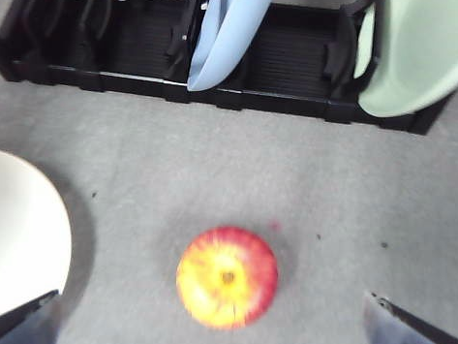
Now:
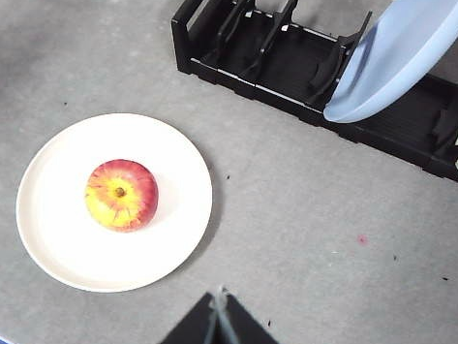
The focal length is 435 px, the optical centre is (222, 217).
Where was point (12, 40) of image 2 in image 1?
out of view
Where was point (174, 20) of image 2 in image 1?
out of view
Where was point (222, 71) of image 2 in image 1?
[54, 66]
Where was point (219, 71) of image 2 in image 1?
[50, 67]
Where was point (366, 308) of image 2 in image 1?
[299, 310]
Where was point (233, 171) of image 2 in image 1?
[99, 184]
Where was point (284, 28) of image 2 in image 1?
out of view
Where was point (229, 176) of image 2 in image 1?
[94, 193]
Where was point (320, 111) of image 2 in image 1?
[184, 83]
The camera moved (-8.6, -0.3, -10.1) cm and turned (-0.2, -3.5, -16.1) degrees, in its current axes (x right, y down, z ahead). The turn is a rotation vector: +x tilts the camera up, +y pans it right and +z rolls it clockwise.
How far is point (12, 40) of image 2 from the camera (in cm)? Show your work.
Same point in image 1: out of view, so can't triangulate
Depth: about 55.3 cm
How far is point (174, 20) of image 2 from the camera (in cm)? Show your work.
Same point in image 1: out of view, so can't triangulate
Depth: about 47.0 cm
